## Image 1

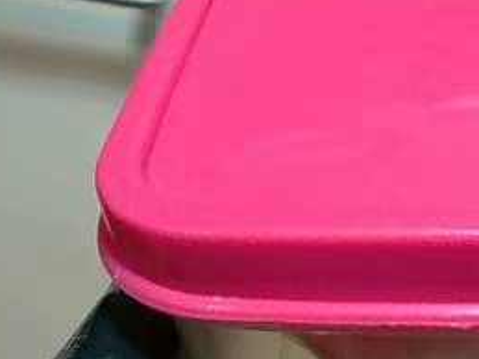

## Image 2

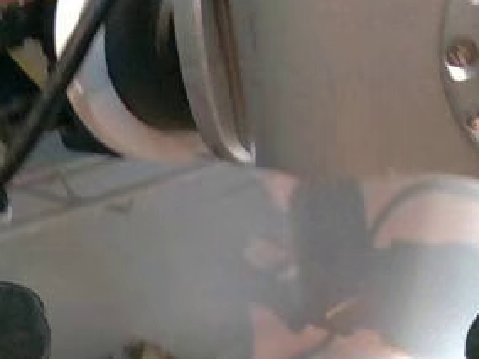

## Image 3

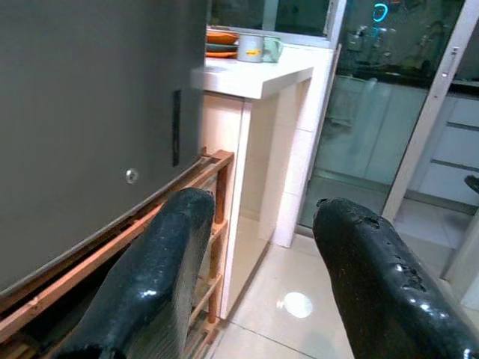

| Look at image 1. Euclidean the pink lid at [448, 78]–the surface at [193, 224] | 3.3 cm |
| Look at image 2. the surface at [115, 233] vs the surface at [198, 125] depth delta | 26.2 cm |
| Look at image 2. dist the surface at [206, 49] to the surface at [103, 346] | 31.5 cm |
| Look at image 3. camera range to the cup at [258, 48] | 93.6 cm |
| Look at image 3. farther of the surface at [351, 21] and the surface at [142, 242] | the surface at [351, 21] |
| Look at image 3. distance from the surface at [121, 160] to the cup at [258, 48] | 71.4 cm |
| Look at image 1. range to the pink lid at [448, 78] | 7.7 cm |
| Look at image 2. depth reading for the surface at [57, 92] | 15.5 cm |
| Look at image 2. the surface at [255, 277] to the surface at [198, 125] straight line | 35.4 cm |
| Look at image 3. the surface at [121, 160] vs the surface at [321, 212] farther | the surface at [121, 160] |
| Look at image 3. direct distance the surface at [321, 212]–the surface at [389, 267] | 3.6 cm |
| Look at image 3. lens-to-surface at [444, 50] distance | 98.3 cm |
